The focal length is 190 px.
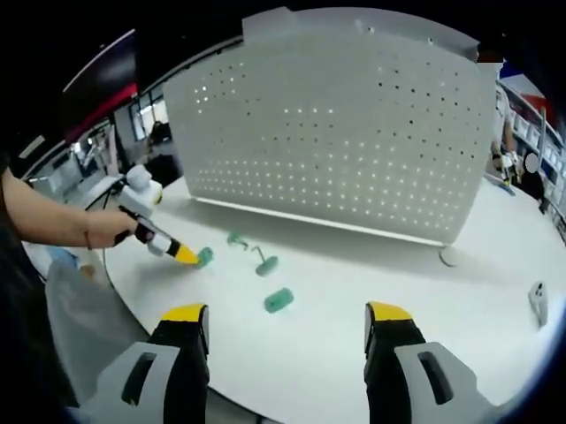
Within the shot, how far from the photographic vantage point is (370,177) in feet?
0.968

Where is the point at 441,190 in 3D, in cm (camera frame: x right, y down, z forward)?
(27.3, -5.0, 24.4)

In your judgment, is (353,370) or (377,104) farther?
(377,104)

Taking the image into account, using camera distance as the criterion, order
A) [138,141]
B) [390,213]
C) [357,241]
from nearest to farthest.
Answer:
[390,213]
[357,241]
[138,141]

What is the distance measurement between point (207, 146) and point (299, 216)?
0.273 m

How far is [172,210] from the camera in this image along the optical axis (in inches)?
19.79

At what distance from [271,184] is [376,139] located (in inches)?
8.95

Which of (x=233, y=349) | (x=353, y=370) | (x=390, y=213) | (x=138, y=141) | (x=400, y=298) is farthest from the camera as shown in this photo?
(x=138, y=141)

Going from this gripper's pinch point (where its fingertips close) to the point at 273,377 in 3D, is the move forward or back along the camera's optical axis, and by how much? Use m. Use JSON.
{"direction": "forward", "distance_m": 0.041}

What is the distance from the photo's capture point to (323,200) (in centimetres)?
36.2

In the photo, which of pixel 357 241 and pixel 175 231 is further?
pixel 175 231

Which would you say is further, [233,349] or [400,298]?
[400,298]

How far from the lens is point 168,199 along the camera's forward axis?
1.868 ft

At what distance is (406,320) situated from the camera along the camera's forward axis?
7.4 centimetres

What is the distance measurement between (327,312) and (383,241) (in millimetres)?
188

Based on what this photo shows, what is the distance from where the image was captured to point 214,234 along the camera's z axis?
397 millimetres

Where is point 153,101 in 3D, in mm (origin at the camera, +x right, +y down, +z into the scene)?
(-3703, -3274, 3441)

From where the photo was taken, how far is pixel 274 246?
1.175 feet

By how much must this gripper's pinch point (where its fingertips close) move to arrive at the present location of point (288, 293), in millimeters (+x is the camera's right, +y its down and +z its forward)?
(-8, 57, 136)

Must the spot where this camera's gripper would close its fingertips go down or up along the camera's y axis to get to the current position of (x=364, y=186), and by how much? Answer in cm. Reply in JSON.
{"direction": "up", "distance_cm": 11.2}

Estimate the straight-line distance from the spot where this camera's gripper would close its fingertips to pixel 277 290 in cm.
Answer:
16.4

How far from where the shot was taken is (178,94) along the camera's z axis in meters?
0.326

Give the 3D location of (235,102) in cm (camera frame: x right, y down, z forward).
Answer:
(-9.7, -22.4, 30.0)

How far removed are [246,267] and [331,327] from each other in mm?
177

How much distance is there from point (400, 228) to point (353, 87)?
0.893 feet

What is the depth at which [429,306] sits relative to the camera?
210mm

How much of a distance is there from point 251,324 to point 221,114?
387 mm
